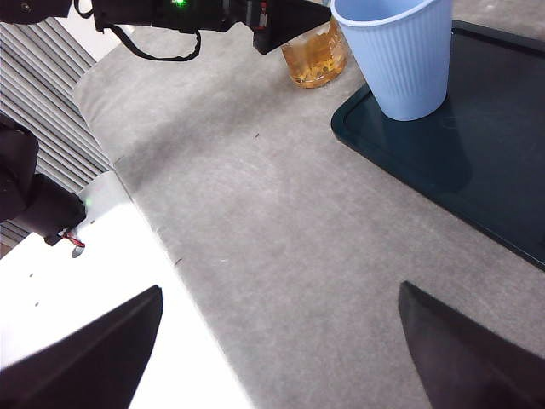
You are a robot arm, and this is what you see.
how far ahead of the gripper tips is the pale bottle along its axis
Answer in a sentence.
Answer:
Ignoring sideways offset, the pale bottle is ahead of the fingertips along the tool axis by 30.9 cm.
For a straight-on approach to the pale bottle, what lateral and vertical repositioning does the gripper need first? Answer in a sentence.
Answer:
Before approaching the pale bottle, the arm must first move 3.4 cm to the right and 6.8 cm up.
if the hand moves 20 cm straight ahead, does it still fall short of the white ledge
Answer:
Yes
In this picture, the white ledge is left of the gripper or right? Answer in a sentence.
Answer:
The side of the gripper that the white ledge is on is the left.
